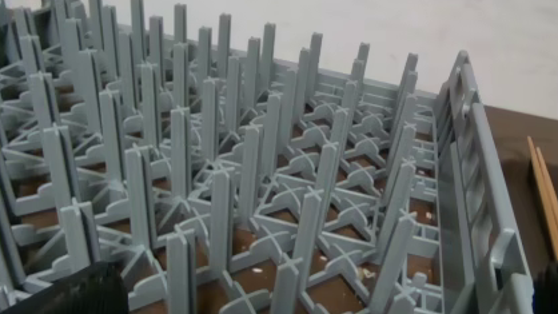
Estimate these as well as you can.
Estimate how far from the lens pixel <64, 112> is.
The camera's distance to pixel <64, 112> comes out to 434 millimeters.

Quick one: pixel <252, 183> or pixel <377, 152>, which is farther out from the camera?
Of pixel <377, 152> and pixel <252, 183>, the more distant from the viewpoint is pixel <377, 152>.

How much distance separates the camera from pixel <32, 28>?
The depth at pixel <32, 28> is 453 millimeters.

